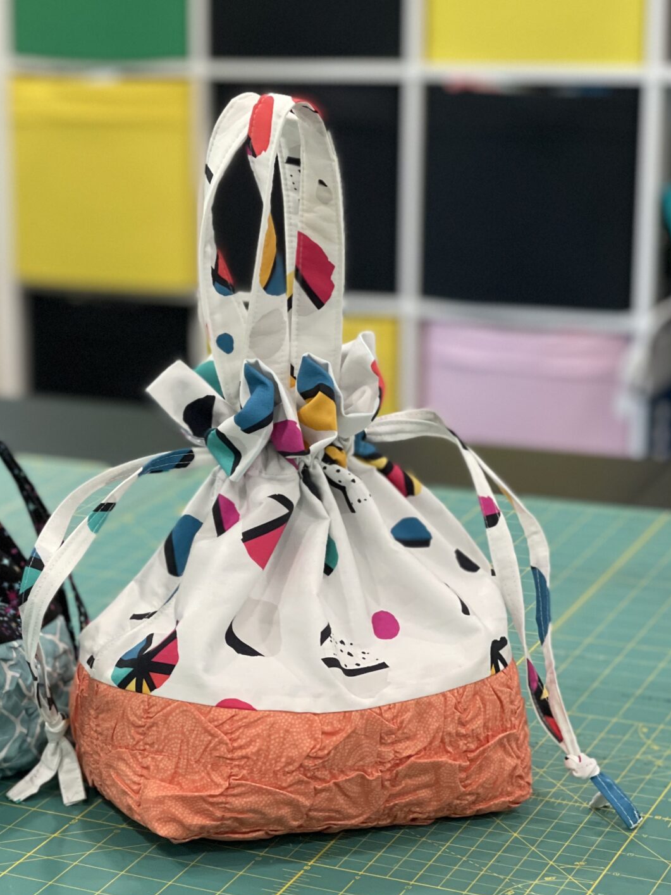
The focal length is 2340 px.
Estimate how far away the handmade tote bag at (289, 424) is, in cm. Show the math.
Edge pixels: (271, 95), (271, 835)
Real size ~ 37.3 cm
Size in the image = 835 - 95 = 740 px
Depth = focal length * real size / size in the image = 2340 * 37.3 / 740 = 117.9 cm
